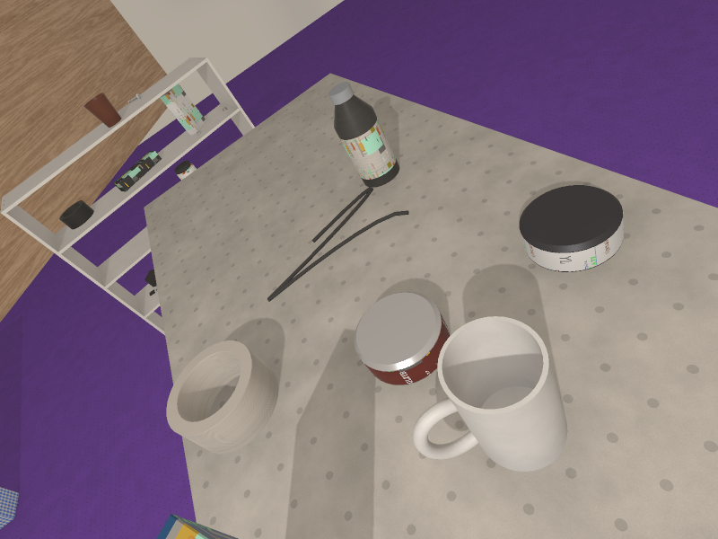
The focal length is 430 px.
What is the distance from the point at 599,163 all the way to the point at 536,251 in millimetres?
1298

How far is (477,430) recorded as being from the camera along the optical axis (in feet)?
0.89

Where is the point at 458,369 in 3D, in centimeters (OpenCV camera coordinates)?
(6.9, 6.9, 29.7)

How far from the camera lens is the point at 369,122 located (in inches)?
21.71

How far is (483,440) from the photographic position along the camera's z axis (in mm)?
282

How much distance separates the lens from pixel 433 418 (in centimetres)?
26.7

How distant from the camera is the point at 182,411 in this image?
43.0cm

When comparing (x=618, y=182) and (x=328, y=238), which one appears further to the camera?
(x=328, y=238)

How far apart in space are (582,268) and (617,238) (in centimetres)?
3.7

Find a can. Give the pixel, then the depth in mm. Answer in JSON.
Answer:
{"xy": [573, 228], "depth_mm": 375}

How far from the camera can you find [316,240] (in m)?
0.59

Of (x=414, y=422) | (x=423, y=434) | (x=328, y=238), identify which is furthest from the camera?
(x=328, y=238)

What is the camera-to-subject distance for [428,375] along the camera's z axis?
1.238 ft

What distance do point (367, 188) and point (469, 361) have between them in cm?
36.4

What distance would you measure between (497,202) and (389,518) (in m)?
0.34

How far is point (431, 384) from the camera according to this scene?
37.7cm

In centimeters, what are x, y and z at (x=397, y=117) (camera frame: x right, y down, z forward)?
(6.4, -25.6, 72.3)

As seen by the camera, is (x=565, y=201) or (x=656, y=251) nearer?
(x=656, y=251)
